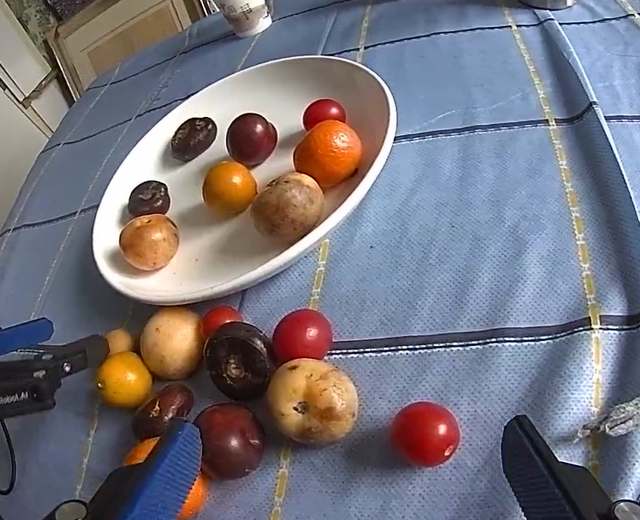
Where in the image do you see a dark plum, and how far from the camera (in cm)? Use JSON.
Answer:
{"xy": [230, 438], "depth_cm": 19.7}

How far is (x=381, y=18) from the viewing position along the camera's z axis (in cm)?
45.9

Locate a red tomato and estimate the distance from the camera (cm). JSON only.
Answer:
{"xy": [424, 432], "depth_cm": 17.2}

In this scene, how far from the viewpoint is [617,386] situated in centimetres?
16.8

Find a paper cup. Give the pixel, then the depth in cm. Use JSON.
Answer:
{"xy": [241, 3], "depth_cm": 51.6}

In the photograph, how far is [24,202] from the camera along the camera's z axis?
526 mm

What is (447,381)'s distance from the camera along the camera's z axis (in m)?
0.206

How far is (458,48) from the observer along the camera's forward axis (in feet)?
1.217

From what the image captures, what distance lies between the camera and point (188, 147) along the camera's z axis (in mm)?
376

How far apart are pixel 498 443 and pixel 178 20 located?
4.880 feet

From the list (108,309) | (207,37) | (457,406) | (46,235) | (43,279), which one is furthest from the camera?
(207,37)

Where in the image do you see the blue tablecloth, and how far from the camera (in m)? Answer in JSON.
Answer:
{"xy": [495, 258], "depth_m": 0.235}

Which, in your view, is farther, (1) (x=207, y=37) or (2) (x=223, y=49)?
(1) (x=207, y=37)

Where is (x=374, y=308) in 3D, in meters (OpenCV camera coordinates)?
(0.030, 0.027, 0.246)

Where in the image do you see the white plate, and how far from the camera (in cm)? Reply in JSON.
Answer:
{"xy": [357, 85], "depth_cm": 33.3}

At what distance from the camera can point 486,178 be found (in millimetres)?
270

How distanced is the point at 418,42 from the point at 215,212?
25.9 cm

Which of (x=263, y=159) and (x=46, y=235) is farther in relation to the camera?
(x=46, y=235)

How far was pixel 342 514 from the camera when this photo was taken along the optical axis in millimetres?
186

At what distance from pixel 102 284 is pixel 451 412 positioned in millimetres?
304

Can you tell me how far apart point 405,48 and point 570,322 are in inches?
12.45

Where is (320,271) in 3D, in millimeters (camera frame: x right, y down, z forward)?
(0, 7, 275)
